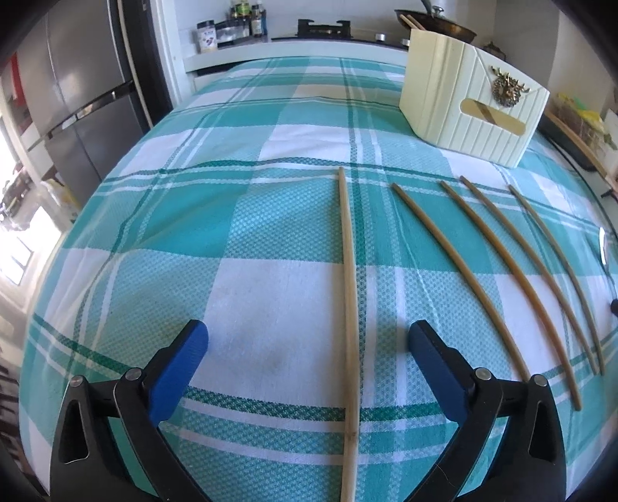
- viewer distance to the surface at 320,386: 95 millimetres.
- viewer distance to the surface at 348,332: 109 millimetres.
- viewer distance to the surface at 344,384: 95 millimetres.
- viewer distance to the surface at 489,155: 196 millimetres.
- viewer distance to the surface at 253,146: 200 millimetres.
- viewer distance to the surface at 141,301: 115 millimetres.
